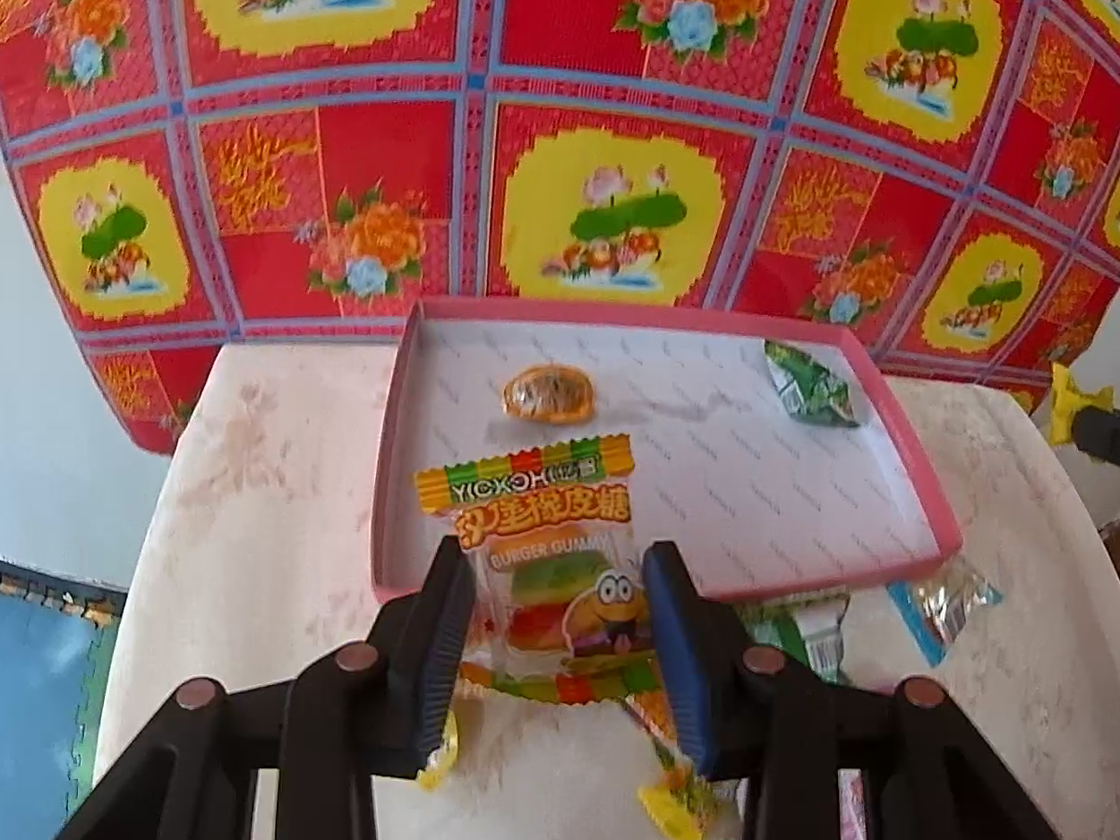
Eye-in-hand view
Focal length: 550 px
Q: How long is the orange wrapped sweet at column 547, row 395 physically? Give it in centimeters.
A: 4.8 cm
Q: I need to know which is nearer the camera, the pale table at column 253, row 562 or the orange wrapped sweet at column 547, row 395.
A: the pale table
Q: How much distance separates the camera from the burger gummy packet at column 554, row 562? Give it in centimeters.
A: 11.2 cm
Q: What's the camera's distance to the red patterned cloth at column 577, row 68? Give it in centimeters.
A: 20.9 cm
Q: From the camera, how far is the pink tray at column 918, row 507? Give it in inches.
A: 10.1 in
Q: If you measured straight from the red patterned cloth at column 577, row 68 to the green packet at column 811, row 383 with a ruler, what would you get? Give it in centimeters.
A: 20.9 cm
